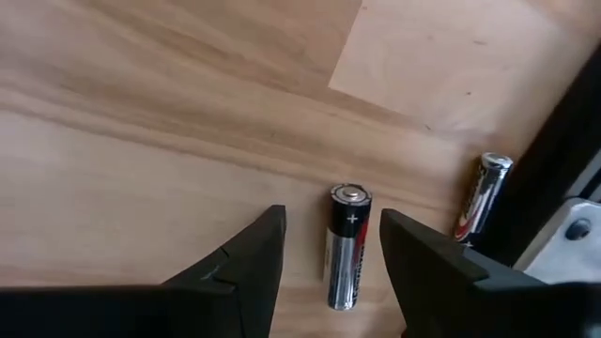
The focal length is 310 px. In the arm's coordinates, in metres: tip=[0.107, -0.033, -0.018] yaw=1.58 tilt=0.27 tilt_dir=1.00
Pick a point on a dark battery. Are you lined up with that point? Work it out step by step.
Dark battery: pixel (346, 246)
Where the gripper would land: (333, 222)
Offset right in the image ≈ 0.003 m
Offset up in the image ≈ -0.006 m
Image right, in the arm's axes = (cos(yaw), sin(yaw)) = (cos(1.58), sin(1.58)) = (-0.009, 1.000)
Image up, in the arm's axes = (-sin(yaw), cos(yaw)) = (-1.000, -0.009)
Move = offset right · image right + offset up · image up = 0.003 · (-0.009, 1.000) + (-0.006) · (-1.000, -0.009) = (0.006, 0.003) m
Goal = tip + move = (0.107, -0.033) + (0.006, 0.003) = (0.113, -0.030) m
Distance to move = √(0.006² + 0.003²) = 0.007 m
Lined up (within 0.02 m)? 0.007 < 0.02, so yes
